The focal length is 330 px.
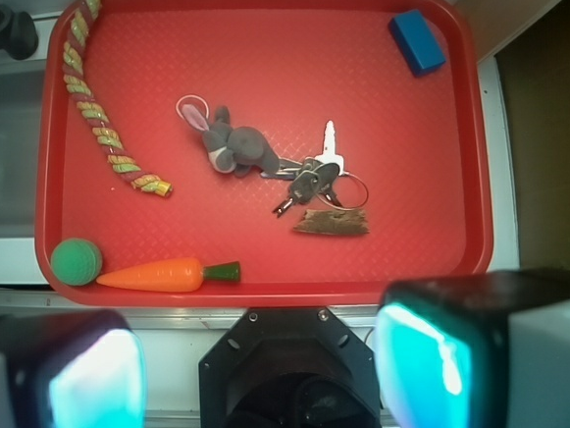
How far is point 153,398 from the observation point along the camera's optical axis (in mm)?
275

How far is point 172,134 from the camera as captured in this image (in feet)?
0.94

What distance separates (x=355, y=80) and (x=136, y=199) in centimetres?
23.1

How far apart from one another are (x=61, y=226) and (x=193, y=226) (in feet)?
0.40

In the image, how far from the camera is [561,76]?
257 millimetres

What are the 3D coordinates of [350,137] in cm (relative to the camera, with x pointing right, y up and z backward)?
(6.1, 7.0, -30.1)

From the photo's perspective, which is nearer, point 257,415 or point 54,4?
point 257,415

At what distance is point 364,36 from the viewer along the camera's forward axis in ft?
1.03

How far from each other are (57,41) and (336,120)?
27.4 centimetres

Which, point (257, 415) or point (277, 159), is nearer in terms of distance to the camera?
point (257, 415)

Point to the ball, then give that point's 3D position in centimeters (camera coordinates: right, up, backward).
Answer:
(76, 261), at (-16.6, -3.8, -24.2)

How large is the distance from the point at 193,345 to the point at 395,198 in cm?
22.5

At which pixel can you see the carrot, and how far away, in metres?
(165, 274), 0.259 metres

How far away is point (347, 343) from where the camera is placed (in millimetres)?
272

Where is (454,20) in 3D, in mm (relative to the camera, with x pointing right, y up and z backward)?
(168, 190, -310)

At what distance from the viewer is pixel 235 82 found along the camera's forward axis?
297 mm

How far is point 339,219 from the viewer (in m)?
0.28

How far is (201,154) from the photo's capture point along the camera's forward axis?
28.7 cm
